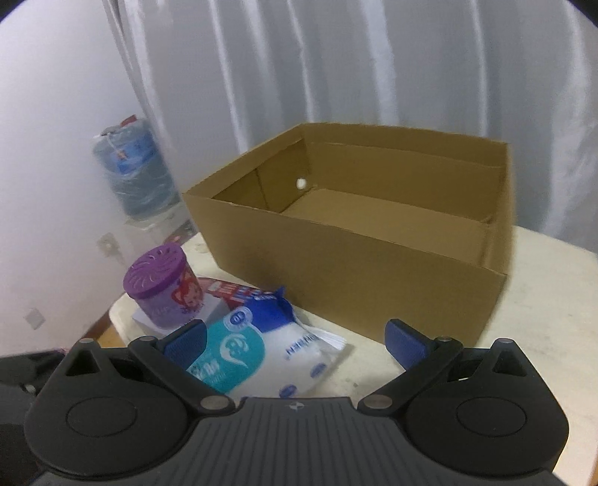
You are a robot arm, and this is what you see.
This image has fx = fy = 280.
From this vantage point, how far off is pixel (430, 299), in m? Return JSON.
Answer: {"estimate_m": 0.145}
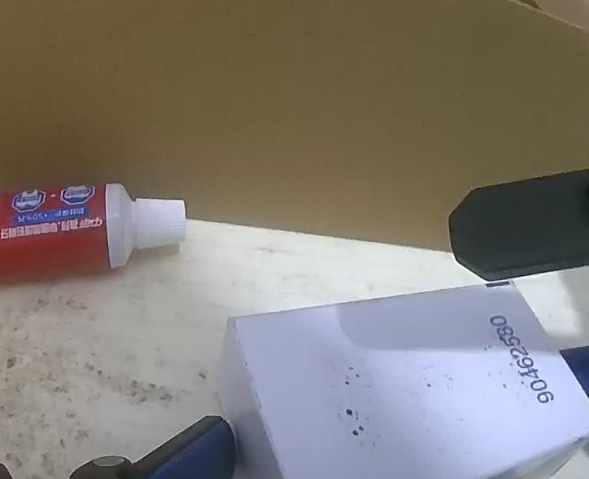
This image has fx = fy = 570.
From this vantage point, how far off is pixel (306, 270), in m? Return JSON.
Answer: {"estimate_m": 0.201}
